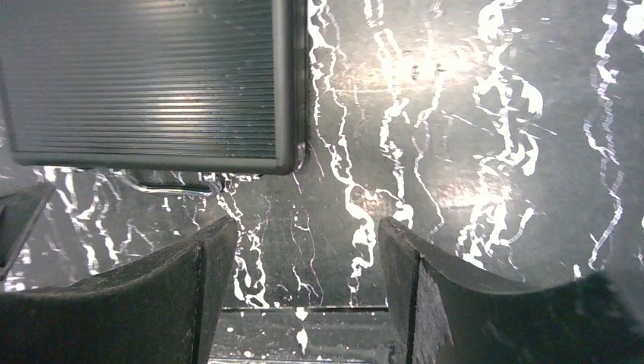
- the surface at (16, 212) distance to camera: 0.272 meters
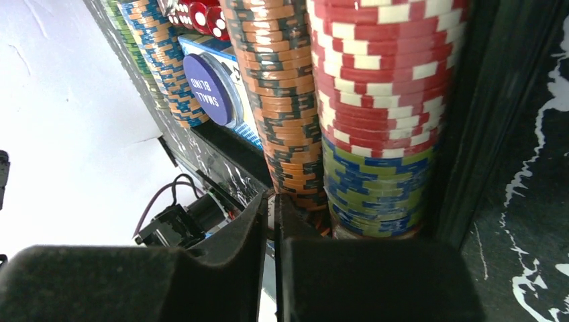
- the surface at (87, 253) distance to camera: 0.033 meters
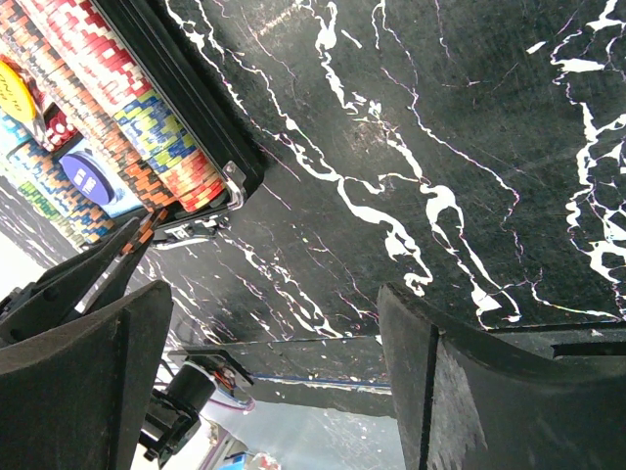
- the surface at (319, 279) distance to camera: 0.331 meters
